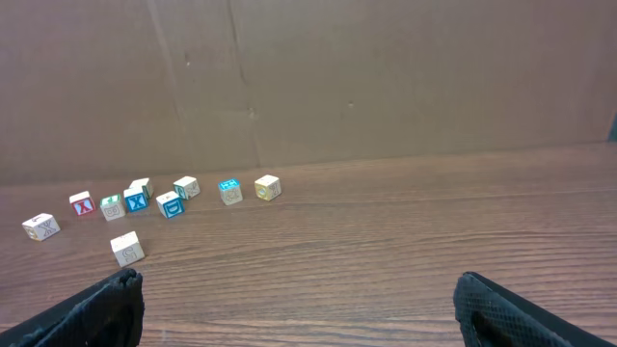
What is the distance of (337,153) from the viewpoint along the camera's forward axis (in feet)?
2.06

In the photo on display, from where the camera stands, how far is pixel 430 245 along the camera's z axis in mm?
379

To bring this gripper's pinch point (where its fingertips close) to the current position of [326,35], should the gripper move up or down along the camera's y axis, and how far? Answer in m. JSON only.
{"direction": "up", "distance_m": 0.270}

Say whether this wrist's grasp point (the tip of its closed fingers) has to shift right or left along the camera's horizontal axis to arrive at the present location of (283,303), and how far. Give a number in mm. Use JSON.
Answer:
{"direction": "left", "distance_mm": 22}

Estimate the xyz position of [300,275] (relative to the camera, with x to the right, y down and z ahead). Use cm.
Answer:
(-0.6, 11.8, 35.8)

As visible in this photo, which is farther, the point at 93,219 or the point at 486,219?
the point at 93,219

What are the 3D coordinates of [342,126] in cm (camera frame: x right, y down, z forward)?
(7.1, -8.7, 60.3)

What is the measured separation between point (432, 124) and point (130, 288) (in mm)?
589

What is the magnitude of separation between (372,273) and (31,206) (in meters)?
0.66

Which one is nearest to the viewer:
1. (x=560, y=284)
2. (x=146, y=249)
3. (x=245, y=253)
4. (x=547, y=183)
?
(x=560, y=284)

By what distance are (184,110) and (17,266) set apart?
0.36m

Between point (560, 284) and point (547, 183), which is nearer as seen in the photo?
point (560, 284)

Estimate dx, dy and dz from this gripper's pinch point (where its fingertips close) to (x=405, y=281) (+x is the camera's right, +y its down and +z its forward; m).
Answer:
(0.106, 0.082, 0.237)

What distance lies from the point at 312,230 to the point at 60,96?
613 millimetres

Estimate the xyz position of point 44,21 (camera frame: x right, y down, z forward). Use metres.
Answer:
(-0.489, -0.282, 0.581)

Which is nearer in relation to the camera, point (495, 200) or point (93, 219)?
point (495, 200)

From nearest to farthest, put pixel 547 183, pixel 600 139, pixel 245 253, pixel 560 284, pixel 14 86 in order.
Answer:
pixel 560 284 < pixel 245 253 < pixel 547 183 < pixel 600 139 < pixel 14 86

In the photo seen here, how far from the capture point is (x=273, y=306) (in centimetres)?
32.2

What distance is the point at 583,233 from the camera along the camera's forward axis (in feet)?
1.20

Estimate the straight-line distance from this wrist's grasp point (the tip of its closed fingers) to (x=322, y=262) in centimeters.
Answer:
28.9

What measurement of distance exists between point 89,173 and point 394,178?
2.253ft

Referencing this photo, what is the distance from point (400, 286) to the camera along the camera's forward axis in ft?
1.07

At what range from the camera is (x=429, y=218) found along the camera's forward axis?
428 mm

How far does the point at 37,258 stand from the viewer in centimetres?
44.4

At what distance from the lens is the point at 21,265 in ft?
1.42

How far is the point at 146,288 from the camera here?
1.202 ft

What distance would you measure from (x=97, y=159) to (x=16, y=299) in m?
0.40
